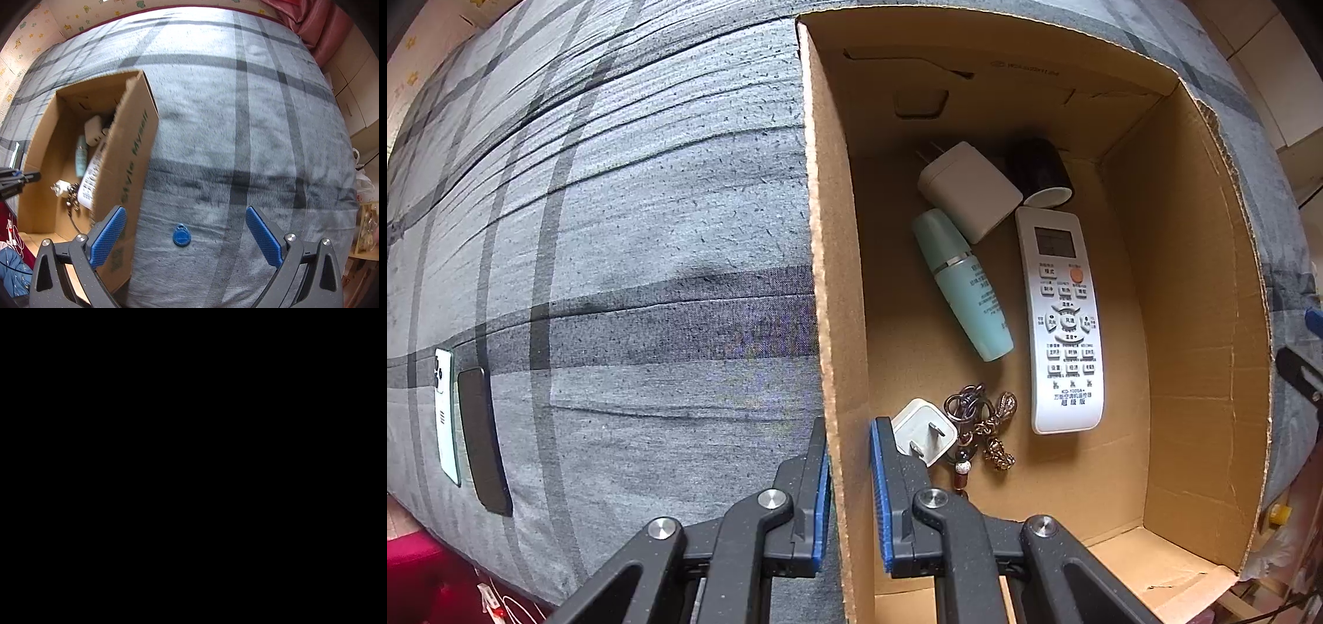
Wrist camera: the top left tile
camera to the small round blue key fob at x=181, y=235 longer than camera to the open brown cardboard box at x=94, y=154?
No.

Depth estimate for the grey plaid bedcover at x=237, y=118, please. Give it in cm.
24.6 centimeters.

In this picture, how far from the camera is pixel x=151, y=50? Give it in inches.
13.0 inches.

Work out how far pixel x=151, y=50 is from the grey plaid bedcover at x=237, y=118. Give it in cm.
33.5 centimeters.

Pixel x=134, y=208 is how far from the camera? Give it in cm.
19.3 centimeters.

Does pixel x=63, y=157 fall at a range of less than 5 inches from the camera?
No.

